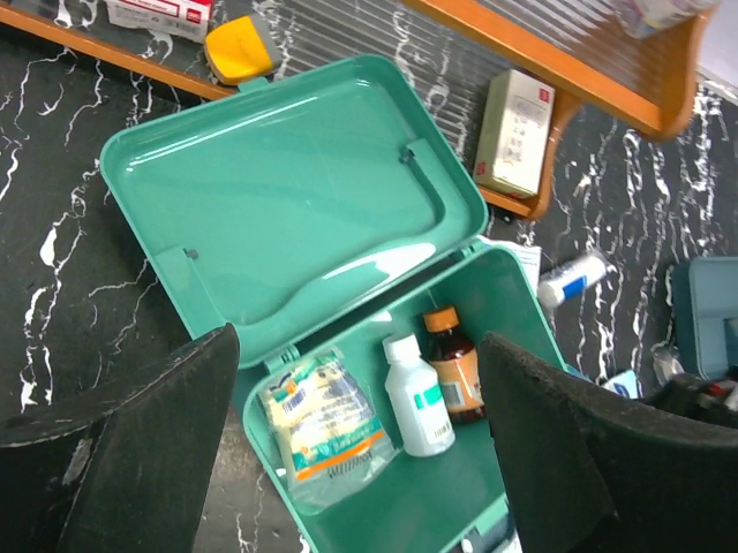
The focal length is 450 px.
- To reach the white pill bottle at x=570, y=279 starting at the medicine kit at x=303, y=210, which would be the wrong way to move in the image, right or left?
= left
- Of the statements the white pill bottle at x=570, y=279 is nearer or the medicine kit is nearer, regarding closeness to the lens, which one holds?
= the medicine kit is nearer
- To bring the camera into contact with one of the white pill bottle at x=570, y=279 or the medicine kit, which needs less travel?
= the medicine kit
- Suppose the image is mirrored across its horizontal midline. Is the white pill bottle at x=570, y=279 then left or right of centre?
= right
